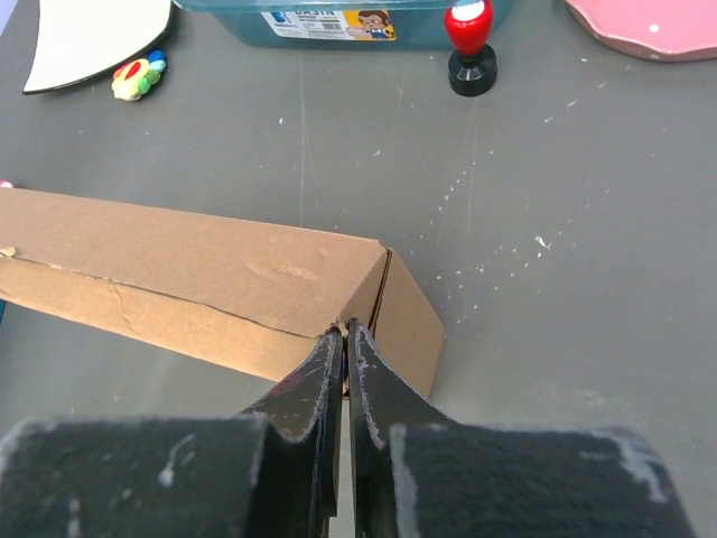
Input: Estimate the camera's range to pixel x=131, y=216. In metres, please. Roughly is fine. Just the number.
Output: 0.20
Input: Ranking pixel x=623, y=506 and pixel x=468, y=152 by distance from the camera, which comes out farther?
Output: pixel x=468, y=152
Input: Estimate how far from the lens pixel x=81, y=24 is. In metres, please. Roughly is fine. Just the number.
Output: 0.56
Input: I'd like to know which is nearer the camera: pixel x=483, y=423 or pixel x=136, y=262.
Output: pixel x=136, y=262
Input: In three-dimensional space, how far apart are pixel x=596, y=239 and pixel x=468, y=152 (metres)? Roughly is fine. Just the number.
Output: 0.12
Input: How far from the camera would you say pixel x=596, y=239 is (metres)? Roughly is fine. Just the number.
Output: 0.32
